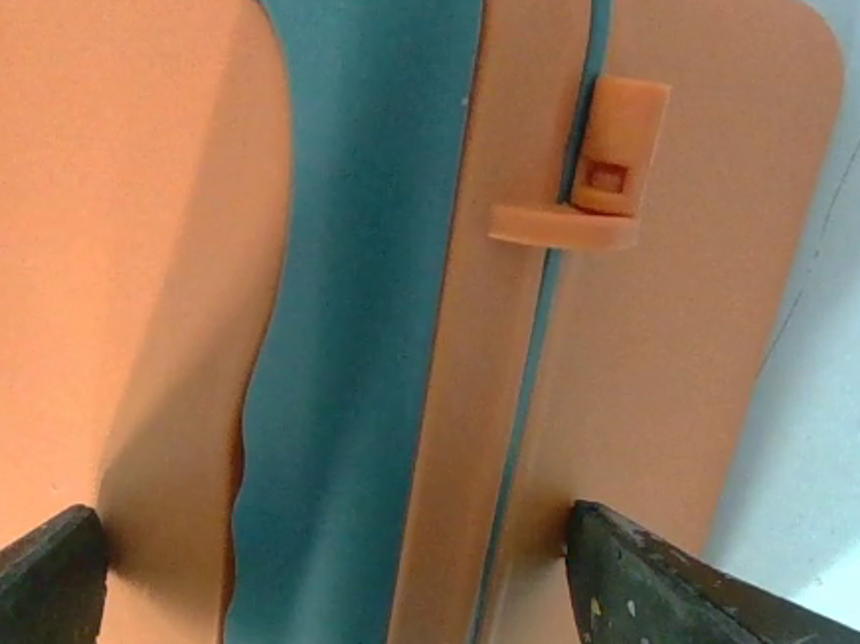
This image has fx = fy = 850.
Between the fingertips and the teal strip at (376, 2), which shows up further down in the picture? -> the fingertips
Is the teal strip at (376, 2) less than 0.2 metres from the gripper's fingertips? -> yep
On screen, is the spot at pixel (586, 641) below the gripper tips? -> yep
